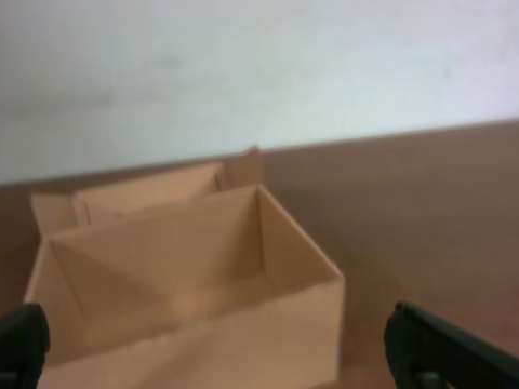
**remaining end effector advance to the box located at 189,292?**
About 20.2 centimeters along the axis.

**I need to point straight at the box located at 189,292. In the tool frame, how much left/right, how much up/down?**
Move the gripper 3.3 centimeters left and 16.9 centimeters down.

